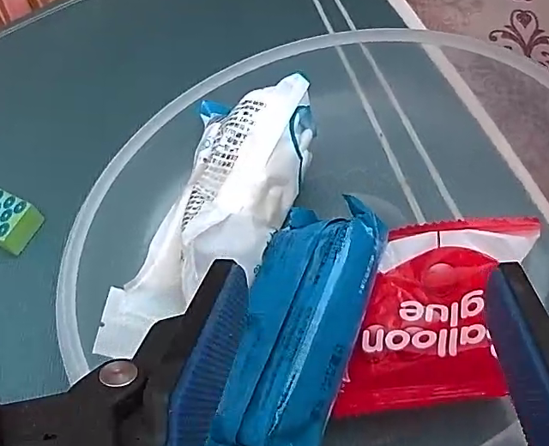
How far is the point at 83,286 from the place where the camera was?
20.4cm

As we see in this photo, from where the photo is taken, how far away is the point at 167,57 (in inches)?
14.77

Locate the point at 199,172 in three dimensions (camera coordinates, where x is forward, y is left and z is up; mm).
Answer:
(205, 30, 19)

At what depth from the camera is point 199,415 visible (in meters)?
0.09

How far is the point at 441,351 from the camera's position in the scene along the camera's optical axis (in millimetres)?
144

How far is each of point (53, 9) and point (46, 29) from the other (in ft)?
0.17

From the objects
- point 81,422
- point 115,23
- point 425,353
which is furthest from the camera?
point 115,23

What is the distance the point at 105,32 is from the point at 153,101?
159 mm

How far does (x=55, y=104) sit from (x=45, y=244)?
6.04 inches

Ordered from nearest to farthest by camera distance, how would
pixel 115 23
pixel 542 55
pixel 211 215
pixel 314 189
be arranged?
pixel 211 215, pixel 314 189, pixel 542 55, pixel 115 23

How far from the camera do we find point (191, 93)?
263mm

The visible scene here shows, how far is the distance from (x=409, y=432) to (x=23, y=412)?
4.73 inches

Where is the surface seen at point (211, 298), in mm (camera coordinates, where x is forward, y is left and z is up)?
(108, 13, -16)

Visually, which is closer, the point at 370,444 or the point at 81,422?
the point at 81,422

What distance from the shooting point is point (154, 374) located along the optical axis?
8.7cm

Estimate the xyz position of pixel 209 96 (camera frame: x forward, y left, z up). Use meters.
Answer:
(0.261, 0.034, 0.063)

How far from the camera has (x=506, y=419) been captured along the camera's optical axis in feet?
0.49

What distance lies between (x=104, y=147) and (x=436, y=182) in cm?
20.8

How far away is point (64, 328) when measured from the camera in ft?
0.63

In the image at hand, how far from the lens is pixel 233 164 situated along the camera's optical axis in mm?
200

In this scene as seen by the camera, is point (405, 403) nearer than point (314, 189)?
Yes

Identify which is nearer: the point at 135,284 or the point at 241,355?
the point at 241,355

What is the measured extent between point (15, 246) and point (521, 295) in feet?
0.88
